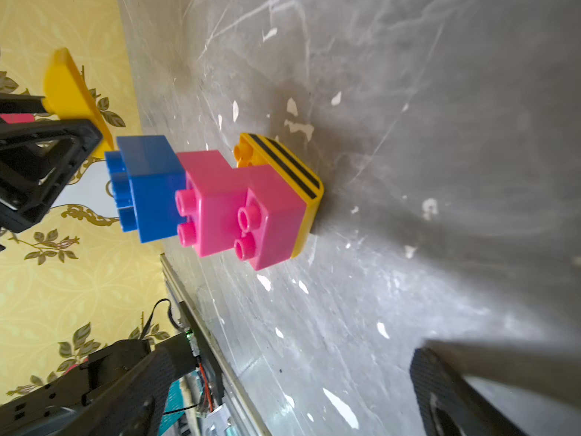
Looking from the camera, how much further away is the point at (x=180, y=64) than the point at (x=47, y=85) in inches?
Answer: 4.3 in.
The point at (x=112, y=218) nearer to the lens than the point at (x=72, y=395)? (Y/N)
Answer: N
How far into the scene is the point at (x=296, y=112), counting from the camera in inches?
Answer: 5.1 in, roughly.
